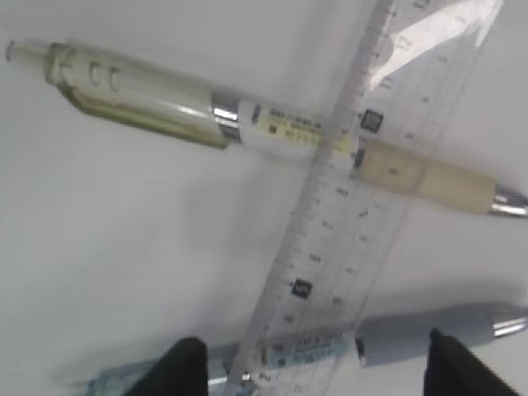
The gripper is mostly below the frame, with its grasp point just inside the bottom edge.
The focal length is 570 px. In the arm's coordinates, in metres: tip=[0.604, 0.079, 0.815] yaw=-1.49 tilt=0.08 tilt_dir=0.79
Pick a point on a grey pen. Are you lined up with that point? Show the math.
Grey pen: pixel (391, 339)
Where the gripper would land: (323, 280)
Offset right in the image ≈ 0.021 m
Offset up in the image ≈ -0.015 m
Image right, in the arm's axes = (cos(yaw), sin(yaw)) = (cos(-1.49), sin(-1.49)) = (0.081, -0.997)
Image up, in the arm's axes = (-sin(yaw), cos(yaw)) = (0.997, 0.081)
Move = offset right × image right + offset up × image up = 0.021 × (0.081, -0.997) + (-0.015) × (0.997, 0.081) = (-0.013, -0.022) m
Goal = tip + move = (0.604, 0.079) + (-0.013, -0.022) = (0.591, 0.057) m
Distance to move = √((-0.013)² + (-0.022)²) = 0.026 m
Lined up (within 0.02 m)? 0.026 ≥ 0.02, so no
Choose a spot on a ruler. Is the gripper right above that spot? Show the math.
Ruler: pixel (432, 17)
Where the gripper would land: (323, 280)
Offset right in the image ≈ 0.028 m
Offset up in the image ≈ 0.074 m
Image right, in the arm's axes = (cos(yaw), sin(yaw)) = (cos(-1.49), sin(-1.49)) = (0.081, -0.997)
Image up, in the arm's axes = (-sin(yaw), cos(yaw)) = (0.997, 0.081)
Move = offset right × image right + offset up × image up = 0.028 × (0.081, -0.997) + 0.074 × (0.997, 0.081) = (0.076, -0.022) m
Goal = tip + move = (0.604, 0.079) + (0.076, -0.022) = (0.680, 0.057) m
Distance to move = √(0.076² + (-0.022)²) = 0.079 m
Lined up (within 0.02 m)? 0.079 ≥ 0.02, so no
